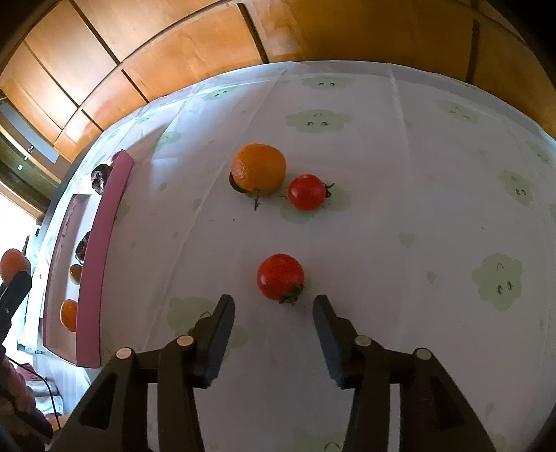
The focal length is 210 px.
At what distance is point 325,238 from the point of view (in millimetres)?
141

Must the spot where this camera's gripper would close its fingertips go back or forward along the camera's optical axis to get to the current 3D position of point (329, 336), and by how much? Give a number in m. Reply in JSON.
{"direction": "back", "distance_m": 0.045}

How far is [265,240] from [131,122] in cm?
51.4

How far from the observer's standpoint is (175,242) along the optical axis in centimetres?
17.3

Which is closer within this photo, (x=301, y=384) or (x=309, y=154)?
(x=301, y=384)

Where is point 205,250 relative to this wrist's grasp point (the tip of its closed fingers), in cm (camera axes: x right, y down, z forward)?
(-5.4, -3.0, 3.2)

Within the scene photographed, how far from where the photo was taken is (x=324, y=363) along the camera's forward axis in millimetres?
109

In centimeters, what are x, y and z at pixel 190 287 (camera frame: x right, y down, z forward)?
(-6.3, 3.4, 15.2)

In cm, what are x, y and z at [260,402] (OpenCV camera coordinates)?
(-0.8, 10.0, 10.7)

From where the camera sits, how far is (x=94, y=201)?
267 millimetres

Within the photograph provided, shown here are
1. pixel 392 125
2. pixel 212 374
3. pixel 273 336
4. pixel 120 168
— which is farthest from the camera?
pixel 120 168

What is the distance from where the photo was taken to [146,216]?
198 mm

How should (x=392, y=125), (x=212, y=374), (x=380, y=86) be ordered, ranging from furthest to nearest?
1. (x=380, y=86)
2. (x=392, y=125)
3. (x=212, y=374)

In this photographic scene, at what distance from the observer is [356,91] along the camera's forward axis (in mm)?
196

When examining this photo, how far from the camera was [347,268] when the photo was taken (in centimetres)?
12.9

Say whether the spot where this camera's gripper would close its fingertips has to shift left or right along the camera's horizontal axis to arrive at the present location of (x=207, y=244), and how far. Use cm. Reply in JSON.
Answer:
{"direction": "left", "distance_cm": 5.3}

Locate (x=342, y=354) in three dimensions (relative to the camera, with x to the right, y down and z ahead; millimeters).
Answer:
(26, 42, 69)

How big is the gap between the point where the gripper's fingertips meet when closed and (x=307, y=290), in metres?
0.021

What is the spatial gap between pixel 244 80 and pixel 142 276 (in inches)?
12.68

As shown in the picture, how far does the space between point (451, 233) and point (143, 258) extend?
0.859 feet

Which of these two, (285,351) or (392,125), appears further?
(392,125)

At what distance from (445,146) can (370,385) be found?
211mm

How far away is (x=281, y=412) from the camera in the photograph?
0.330 ft

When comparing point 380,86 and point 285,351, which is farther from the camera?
point 380,86

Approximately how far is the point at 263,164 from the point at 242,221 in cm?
4.8

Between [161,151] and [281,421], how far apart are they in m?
0.322

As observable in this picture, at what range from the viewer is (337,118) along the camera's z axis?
0.185 meters
